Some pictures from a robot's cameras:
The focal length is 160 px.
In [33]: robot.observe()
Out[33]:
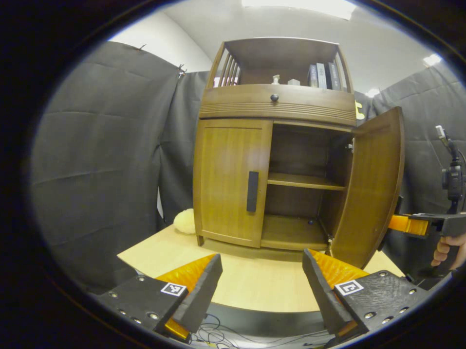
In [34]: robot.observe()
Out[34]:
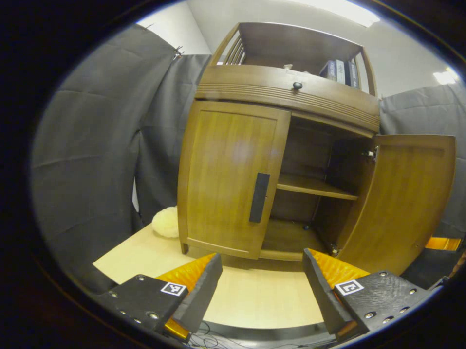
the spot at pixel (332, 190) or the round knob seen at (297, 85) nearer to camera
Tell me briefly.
The round knob seen at (297, 85), I think.
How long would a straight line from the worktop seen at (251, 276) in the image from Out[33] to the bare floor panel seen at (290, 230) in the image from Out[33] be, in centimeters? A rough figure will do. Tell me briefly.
About 34 centimeters.
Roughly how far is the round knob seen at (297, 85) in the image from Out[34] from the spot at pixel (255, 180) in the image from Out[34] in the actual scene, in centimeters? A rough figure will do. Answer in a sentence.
The distance is about 34 centimeters.
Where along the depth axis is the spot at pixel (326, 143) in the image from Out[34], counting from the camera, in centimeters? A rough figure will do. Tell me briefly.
Roughly 72 centimeters.
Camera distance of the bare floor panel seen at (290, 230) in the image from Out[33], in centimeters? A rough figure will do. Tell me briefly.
Depth: 70 centimeters.
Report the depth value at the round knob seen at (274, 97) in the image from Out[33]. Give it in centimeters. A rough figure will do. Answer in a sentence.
I'd estimate 47 centimeters.
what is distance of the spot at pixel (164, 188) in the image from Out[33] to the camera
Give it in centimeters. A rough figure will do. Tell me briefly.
Depth: 128 centimeters.
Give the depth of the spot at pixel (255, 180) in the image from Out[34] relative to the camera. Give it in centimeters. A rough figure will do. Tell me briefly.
44 centimeters from the camera.
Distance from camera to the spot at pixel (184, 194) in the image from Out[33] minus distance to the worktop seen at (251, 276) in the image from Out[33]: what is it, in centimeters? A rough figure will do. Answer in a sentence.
The spot at pixel (184, 194) in the image from Out[33] is farther by 79 centimeters.
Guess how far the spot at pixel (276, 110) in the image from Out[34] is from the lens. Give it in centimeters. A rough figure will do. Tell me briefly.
Somewhere near 39 centimeters.
